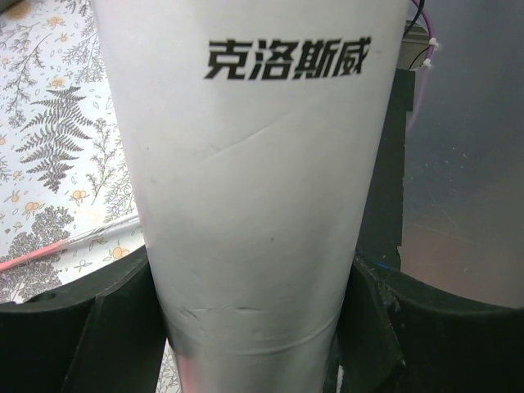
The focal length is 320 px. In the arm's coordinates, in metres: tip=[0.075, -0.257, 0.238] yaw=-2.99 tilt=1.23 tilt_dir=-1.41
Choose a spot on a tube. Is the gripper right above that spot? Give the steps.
Tube: pixel (262, 163)
Where the gripper would land: (252, 238)
Offset right in the image ≈ 0.004 m
Offset up in the image ≈ -0.009 m, ignoring height (the point only appears above the landing spot because of the viewpoint)
Image right, in the arm's axes = (cos(yaw), sin(yaw)) = (cos(-2.99), sin(-2.99)) = (-0.989, -0.151)
Image up, in the arm's axes = (-sin(yaw), cos(yaw)) = (0.151, -0.989)
Move = offset right × image right + offset up × image up = 0.004 × (-0.989, -0.151) + (-0.009) × (0.151, -0.989) = (-0.005, 0.008) m
Target = tip + move = (0.075, -0.257) + (-0.005, 0.008) = (0.070, -0.249) m
Distance to move = √((-0.005)² + 0.008²) = 0.009 m
Lined up (within 0.02 m)? 0.009 < 0.02, so yes
